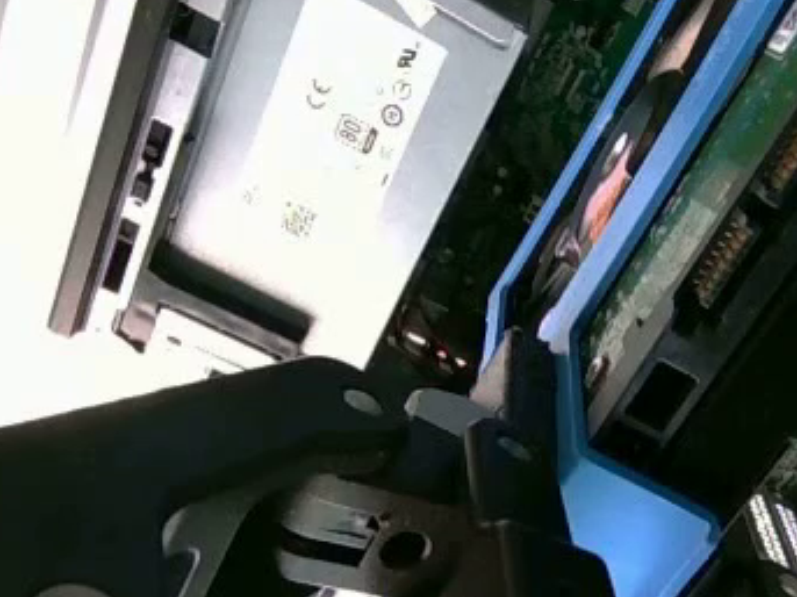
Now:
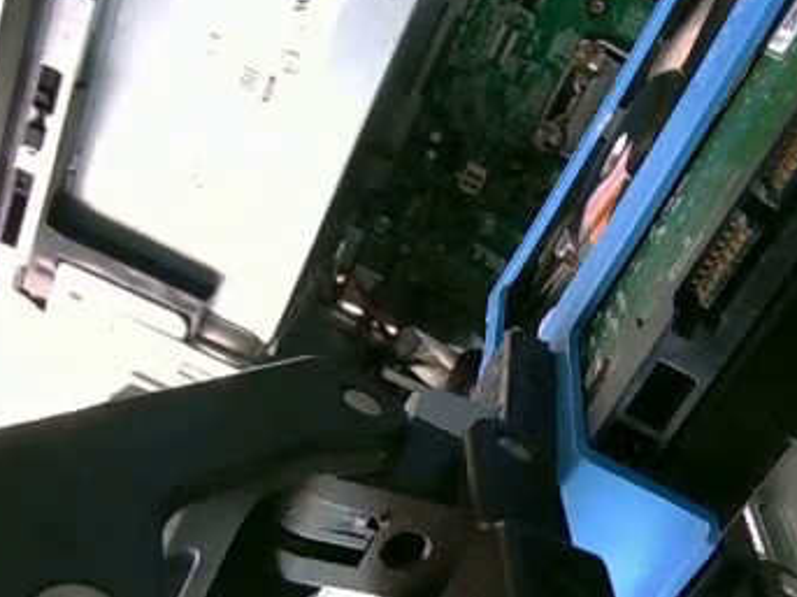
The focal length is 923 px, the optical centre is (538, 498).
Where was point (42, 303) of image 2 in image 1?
[141, 346]
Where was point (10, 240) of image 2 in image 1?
[112, 286]
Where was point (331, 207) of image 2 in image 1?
[423, 253]
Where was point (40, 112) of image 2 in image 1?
[149, 165]
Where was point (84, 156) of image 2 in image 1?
[186, 205]
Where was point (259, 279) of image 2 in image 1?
[346, 322]
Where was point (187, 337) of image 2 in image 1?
hidden
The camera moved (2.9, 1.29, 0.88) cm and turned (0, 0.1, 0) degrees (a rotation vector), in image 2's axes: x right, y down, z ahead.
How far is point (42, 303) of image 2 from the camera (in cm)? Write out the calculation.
Match in image 1: (141, 346)
Lens distortion: small
Corrected for the turn = (141, 346) rotated by (0, -0.1, 0) degrees = (139, 346)
Parallax in x = 139 - 42 = 97 px
Pixels from centre = 139 - 538 = -399 px
Depth = (focal length × move right - pixels from centre × move ahead) / parallax = (923 × 2.9 - (-399) × 0.88) / 97 = (2676.7 - (-351.12)) / 97 = 3027.82 / 97 = 31.2 cm
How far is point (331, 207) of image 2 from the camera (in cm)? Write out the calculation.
Match in image 1: (423, 253)
Lens distortion: small
Corrected for the turn = (423, 253) rotated by (0, -0.1, 0) degrees = (421, 253)
Parallax in x = 421 - 331 = 90 px
Pixels from centre = 421 - 538 = -117 px
Depth = (focal length × move right - pixels from centre × move ahead) / parallax = (923 × 2.9 - (-117) × 0.88) / 90 = (2676.7 - (-102.96)) / 90 = 2779.66 / 90 = 30.9 cm
